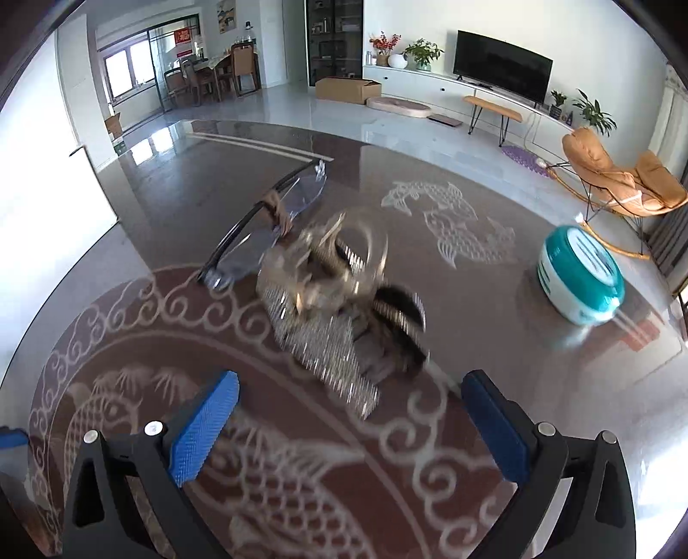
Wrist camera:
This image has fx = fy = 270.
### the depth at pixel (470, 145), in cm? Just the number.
153.2

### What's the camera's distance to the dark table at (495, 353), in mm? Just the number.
121

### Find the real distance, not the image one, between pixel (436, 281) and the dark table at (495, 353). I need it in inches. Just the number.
2.1

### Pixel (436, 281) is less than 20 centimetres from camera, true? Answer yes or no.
Yes.

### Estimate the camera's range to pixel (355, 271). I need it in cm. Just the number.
9.2

